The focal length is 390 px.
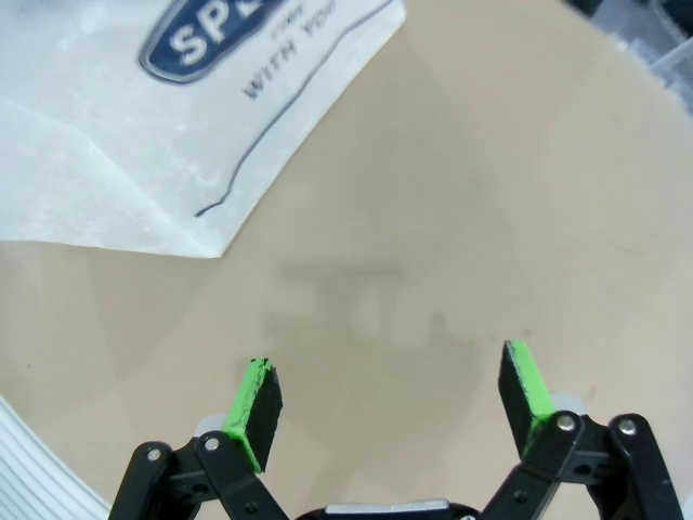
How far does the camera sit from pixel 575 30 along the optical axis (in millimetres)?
277

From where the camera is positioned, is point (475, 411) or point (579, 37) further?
point (579, 37)

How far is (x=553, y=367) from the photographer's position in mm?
248

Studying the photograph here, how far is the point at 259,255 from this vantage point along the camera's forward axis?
0.247m

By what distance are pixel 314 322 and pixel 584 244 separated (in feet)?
0.674

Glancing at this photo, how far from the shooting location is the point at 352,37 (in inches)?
8.63

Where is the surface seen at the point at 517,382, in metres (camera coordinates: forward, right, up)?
(0.108, 0.052, -0.035)

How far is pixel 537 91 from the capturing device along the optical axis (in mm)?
267

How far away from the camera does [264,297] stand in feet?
0.802

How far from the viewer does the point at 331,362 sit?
243 mm

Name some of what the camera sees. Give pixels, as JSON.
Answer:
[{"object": "navy oval logo", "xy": [206, 43]}]

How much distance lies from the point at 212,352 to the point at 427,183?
0.591ft

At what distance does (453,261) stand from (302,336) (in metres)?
0.109

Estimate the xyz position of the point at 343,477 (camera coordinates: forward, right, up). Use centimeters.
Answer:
(23.7, -0.2, -14.1)

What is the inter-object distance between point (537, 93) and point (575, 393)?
23.4 cm

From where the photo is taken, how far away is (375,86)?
0.854 ft

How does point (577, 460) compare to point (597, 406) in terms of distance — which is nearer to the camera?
point (577, 460)

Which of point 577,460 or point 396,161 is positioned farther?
point 396,161
